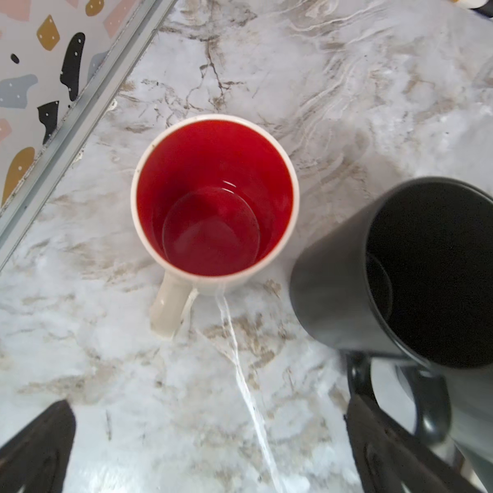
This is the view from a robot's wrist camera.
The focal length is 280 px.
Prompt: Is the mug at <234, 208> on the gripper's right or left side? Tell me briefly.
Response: My answer: right.

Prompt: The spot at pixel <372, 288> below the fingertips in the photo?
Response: No.

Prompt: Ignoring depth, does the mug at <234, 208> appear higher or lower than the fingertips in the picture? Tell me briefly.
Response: The mug at <234, 208> is higher in the picture.

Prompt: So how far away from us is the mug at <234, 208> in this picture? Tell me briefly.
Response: 21.5 centimeters from the camera.

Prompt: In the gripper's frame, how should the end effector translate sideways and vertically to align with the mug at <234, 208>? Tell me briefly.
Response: You'd move 1.7 centimeters to the right and 2.2 centimeters up.

